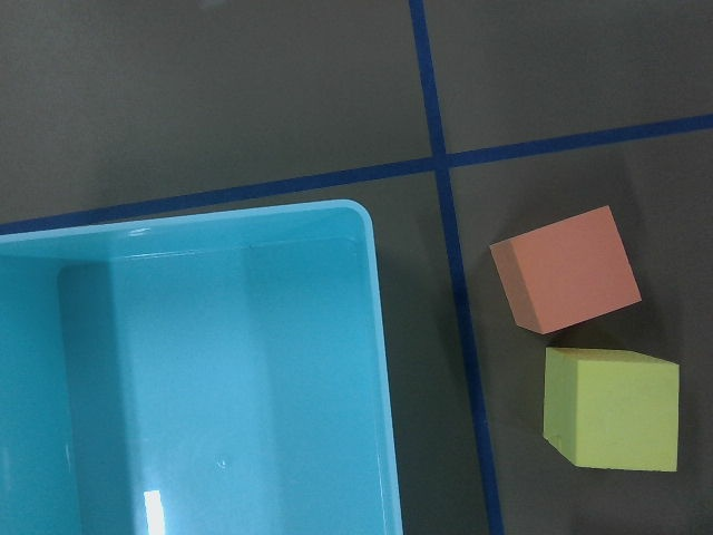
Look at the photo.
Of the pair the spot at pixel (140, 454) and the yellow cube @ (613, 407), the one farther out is the spot at pixel (140, 454).
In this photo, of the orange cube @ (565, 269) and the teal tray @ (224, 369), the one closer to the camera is the orange cube.
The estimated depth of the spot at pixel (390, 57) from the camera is 0.371 meters.
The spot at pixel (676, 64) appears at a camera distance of 0.364 meters.
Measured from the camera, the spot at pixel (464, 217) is 0.370 meters away.
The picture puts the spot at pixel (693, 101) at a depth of 0.364 meters.
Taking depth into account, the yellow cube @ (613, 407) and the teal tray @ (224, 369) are 0.258 meters apart.
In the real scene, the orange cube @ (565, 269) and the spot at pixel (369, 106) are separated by 0.176 meters, point to point.
